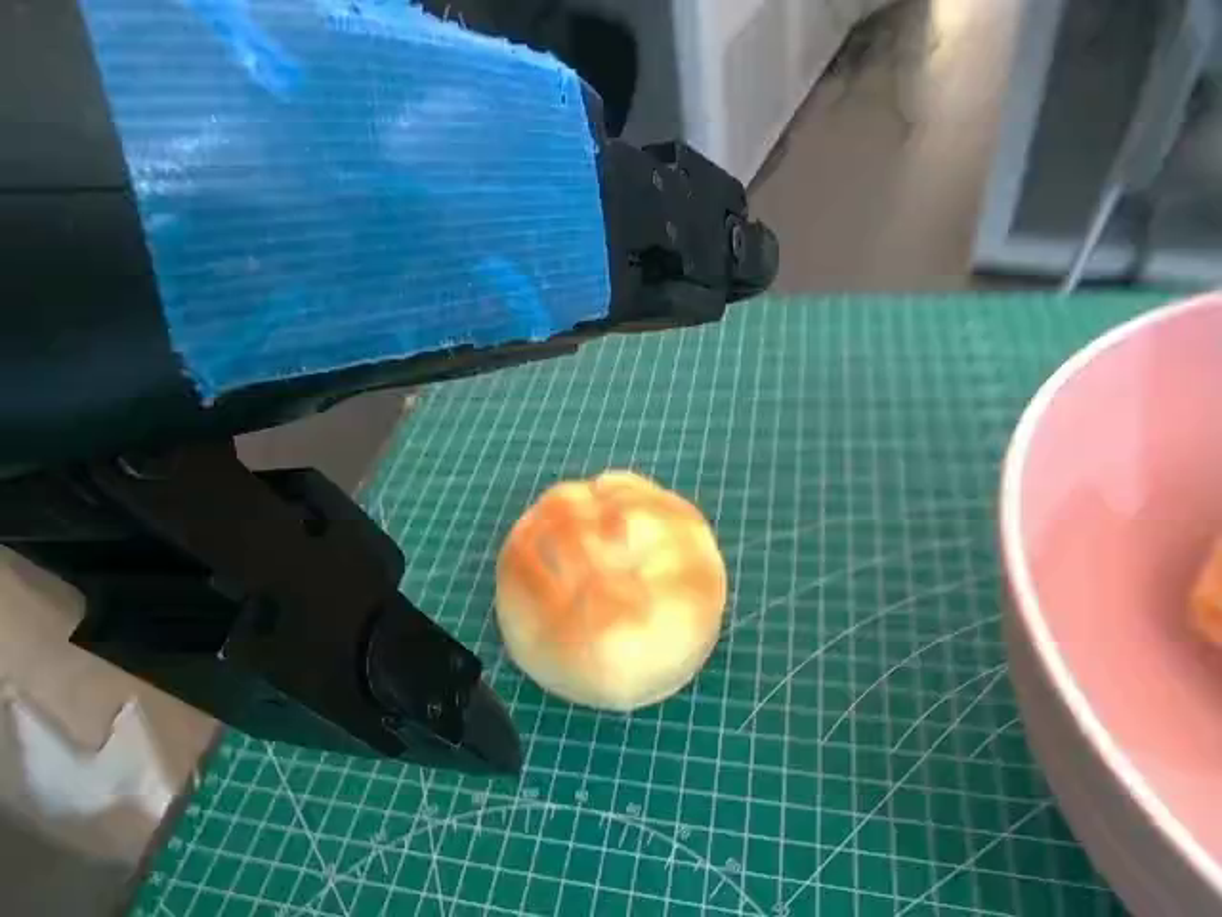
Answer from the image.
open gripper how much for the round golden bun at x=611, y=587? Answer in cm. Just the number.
7

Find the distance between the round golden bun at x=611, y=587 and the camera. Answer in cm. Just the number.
22

